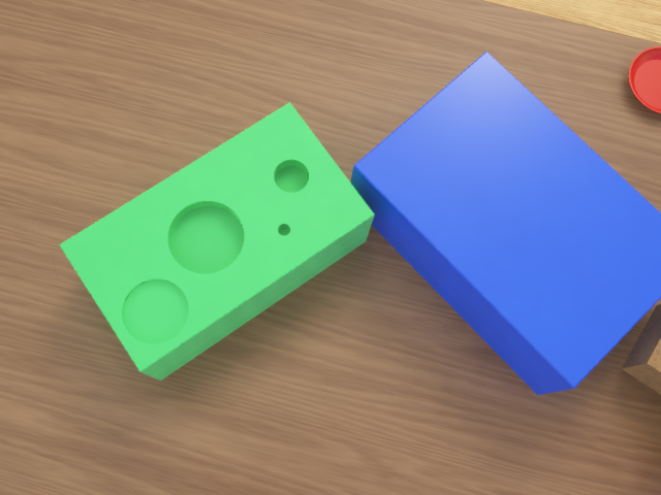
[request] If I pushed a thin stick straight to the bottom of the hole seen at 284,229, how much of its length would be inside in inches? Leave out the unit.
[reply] 0.3
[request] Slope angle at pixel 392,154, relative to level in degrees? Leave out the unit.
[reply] 0
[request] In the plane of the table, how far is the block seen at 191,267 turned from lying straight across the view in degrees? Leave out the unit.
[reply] 35
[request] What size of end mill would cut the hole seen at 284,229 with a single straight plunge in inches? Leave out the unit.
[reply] 0.3
